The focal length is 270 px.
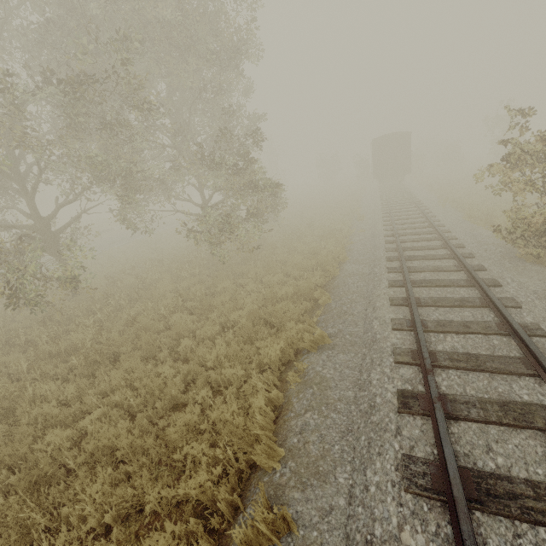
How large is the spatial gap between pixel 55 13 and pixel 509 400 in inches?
691

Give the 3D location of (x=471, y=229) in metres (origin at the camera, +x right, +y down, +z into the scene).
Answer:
(8.45, -1.87, 11.62)

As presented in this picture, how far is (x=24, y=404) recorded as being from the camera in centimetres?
538

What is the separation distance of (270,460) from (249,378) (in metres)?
2.46

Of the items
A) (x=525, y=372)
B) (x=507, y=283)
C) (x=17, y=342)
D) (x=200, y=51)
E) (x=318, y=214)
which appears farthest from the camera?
(x=318, y=214)

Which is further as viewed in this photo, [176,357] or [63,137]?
[63,137]

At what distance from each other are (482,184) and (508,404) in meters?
25.4

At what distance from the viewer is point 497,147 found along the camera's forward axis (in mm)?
30266

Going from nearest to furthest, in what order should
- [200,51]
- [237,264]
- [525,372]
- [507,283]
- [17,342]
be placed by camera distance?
[525,372] < [507,283] < [17,342] < [200,51] < [237,264]

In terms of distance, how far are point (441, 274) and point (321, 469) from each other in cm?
640

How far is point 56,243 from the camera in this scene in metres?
11.6

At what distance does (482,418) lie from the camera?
11.5ft

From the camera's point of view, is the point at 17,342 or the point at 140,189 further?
the point at 140,189

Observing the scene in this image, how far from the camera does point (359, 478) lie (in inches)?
127

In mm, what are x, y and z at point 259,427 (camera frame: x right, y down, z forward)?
(-213, 2497, 4402)

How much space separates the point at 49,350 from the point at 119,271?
25.7 ft

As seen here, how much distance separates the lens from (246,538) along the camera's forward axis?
287cm

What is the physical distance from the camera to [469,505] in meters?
2.71

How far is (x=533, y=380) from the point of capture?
3.97 metres

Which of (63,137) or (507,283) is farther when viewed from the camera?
(63,137)
